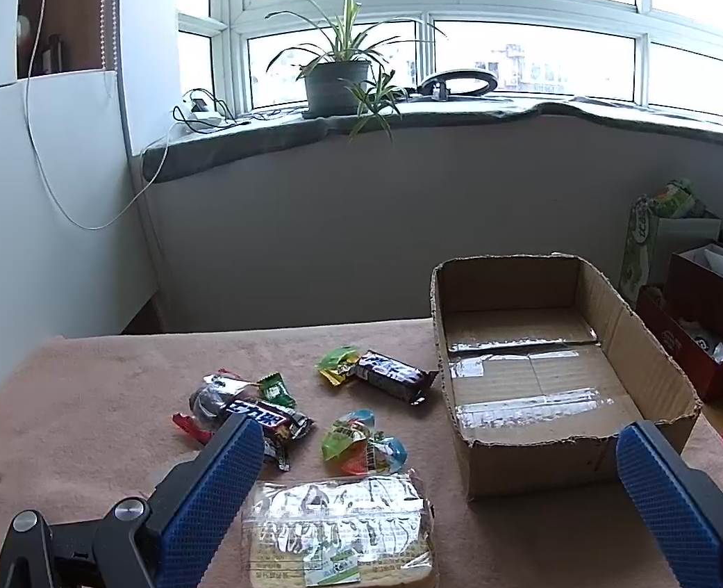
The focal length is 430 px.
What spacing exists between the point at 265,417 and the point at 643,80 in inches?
71.32

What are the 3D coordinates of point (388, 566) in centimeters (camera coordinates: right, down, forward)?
(0.8, 14.1, 19.1)

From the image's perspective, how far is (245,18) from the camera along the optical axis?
1.311m

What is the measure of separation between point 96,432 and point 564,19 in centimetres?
176.5

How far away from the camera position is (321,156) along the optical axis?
0.806m

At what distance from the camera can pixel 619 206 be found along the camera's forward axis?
2.679ft

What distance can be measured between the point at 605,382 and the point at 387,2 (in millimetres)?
1466

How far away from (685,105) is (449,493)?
76.22 inches

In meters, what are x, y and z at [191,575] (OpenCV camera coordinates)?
(-0.038, 0.056, 0.069)

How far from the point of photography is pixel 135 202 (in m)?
0.857

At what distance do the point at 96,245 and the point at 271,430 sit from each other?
2.108 ft

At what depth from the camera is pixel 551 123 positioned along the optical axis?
29.50 inches

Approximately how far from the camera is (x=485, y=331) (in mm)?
428

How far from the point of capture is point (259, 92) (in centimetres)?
148.2

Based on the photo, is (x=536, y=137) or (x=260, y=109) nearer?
(x=536, y=137)

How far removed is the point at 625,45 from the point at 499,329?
1.604 m

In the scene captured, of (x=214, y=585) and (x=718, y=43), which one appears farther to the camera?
(x=718, y=43)

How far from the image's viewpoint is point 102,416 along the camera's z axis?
37.2cm

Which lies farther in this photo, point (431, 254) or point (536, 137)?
point (431, 254)

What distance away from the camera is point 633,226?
817mm

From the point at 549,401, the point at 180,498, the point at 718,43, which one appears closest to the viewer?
the point at 180,498

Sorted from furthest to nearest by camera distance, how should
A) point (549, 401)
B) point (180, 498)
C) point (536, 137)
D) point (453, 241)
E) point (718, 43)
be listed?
point (718, 43) → point (453, 241) → point (536, 137) → point (549, 401) → point (180, 498)

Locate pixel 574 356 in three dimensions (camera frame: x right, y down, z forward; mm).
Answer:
(201, 60, 370)
